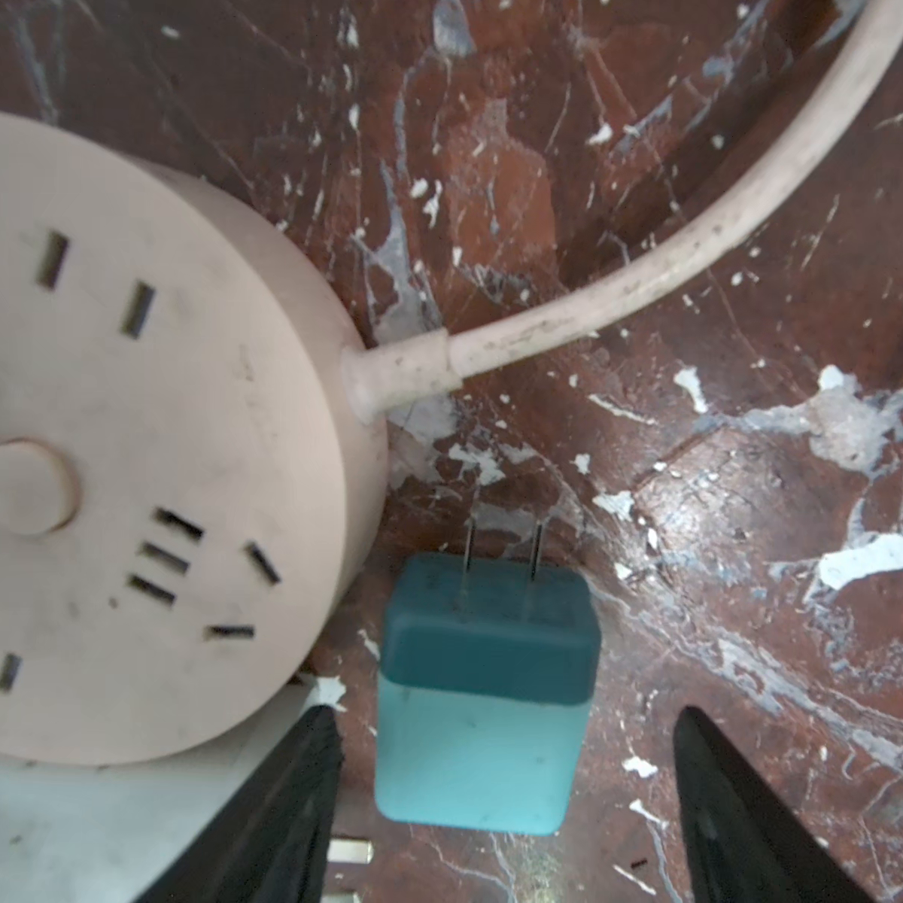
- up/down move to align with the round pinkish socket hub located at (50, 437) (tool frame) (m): 0.054 up
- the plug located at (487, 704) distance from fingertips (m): 0.008
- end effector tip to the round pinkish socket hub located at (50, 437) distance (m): 0.090
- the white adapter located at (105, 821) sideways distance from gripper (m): 0.075 to the left
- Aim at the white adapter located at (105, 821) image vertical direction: down
